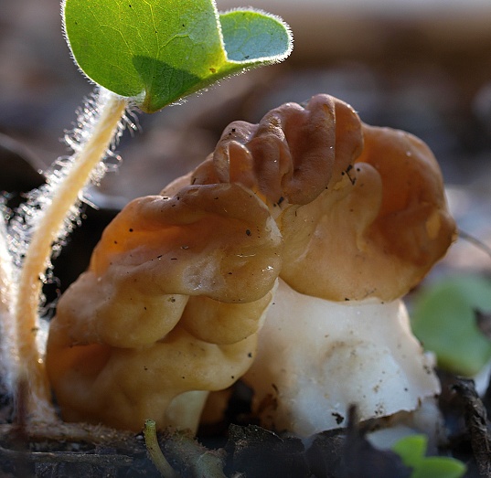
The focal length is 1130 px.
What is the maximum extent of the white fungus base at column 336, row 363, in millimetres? About 37mm.
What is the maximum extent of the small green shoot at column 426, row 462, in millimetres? About 14mm.
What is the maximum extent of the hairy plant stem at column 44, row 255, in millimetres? About 66mm.
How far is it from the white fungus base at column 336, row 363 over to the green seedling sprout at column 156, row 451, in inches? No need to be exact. About 2in.
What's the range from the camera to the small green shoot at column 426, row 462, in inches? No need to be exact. About 8in.
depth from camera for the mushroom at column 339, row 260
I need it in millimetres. About 223mm.
